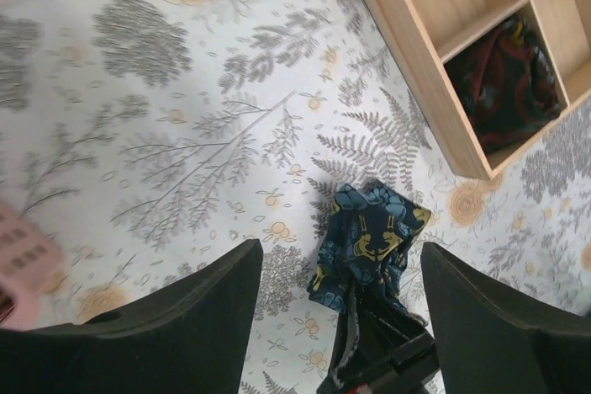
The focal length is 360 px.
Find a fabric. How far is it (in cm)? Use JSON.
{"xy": [501, 75], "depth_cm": 28.8}
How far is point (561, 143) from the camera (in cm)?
41.6
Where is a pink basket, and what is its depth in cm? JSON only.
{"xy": [25, 256], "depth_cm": 20.2}
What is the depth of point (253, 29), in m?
0.28
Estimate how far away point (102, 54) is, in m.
0.24
